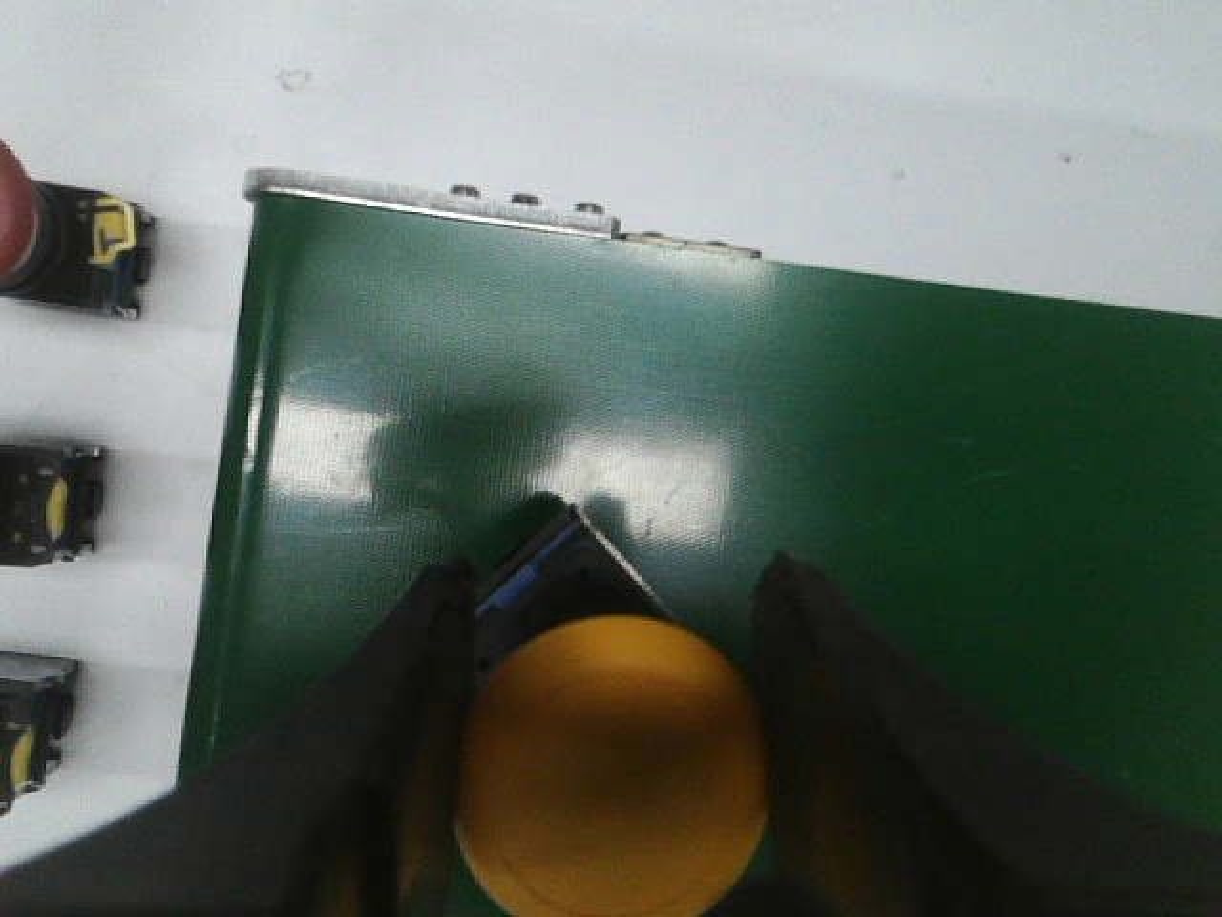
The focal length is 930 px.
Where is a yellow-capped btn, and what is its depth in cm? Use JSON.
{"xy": [613, 793], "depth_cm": 10.9}
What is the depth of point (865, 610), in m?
0.209
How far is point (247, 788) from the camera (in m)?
0.071
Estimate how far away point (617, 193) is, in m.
0.276
